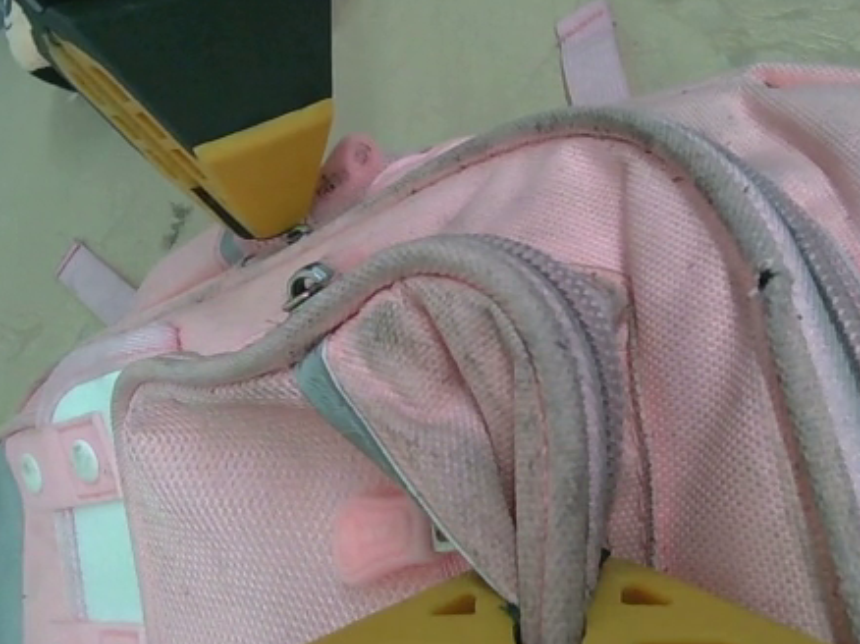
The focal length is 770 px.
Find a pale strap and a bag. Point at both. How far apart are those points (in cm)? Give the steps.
Pale strap: pixel (593, 73), depth ≈ 33.7 cm
Bag: pixel (807, 340), depth ≈ 8.6 cm
Gap across the image ≈ 11.0 cm
Depth gap = 33.7 - 8.6 = 25.1 cm
Distance = √(gap across the image² + depth gap²) = √(11.0² + 25.1²) = 27.4 cm
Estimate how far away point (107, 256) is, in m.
0.471
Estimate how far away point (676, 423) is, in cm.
9.6
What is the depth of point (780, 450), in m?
0.087
